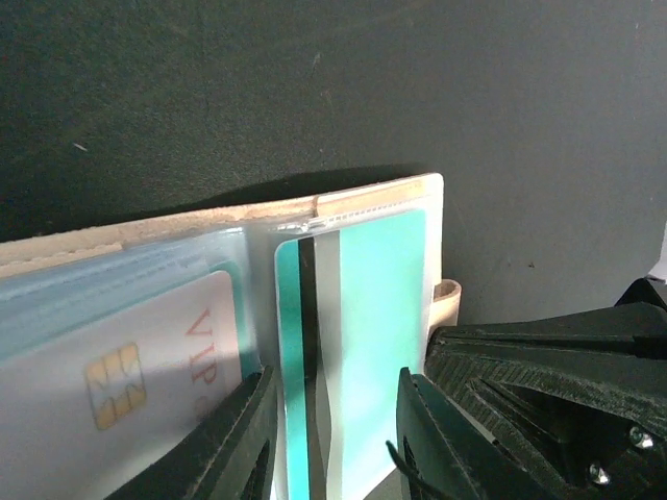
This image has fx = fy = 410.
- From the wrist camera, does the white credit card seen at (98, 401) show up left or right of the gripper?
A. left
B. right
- A
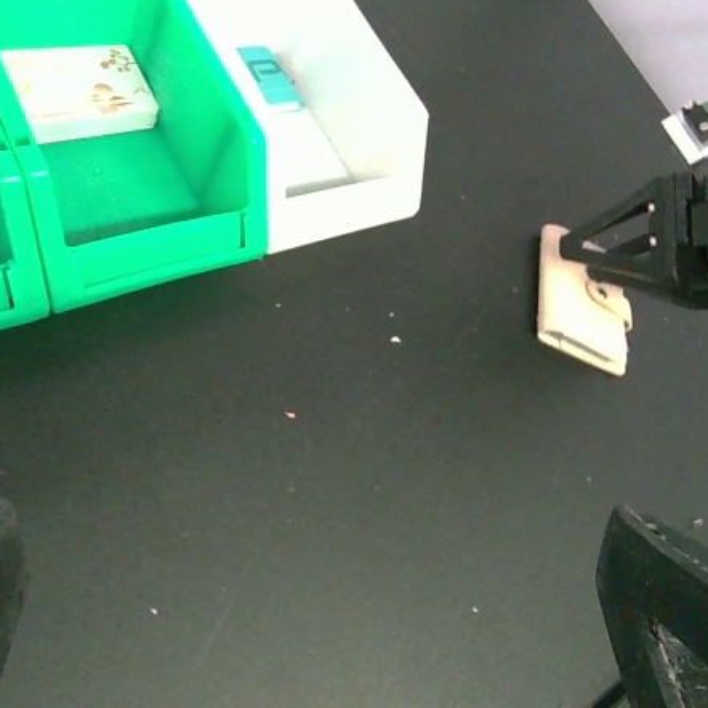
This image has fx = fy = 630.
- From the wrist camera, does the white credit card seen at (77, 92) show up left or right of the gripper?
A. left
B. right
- A
